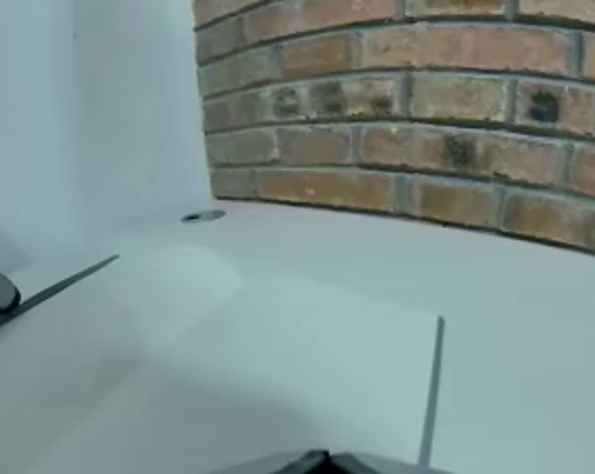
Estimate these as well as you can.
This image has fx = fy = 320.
Question: The spot at (473, 365) closer than the spot at (420, 451)?
(A) Yes (B) No
Answer: B

Question: Does the notebook at (209, 357) fall at a range of less than 100 millimetres from the camera?
(A) No (B) Yes
Answer: A

Question: Distance of the spot at (125, 137) from the lens?
(A) 240 millimetres (B) 170 millimetres (C) 338 millimetres (D) 477 millimetres
Answer: D

Question: Find the depth of the spot at (220, 9).
(A) 476 millimetres (B) 819 millimetres
Answer: A

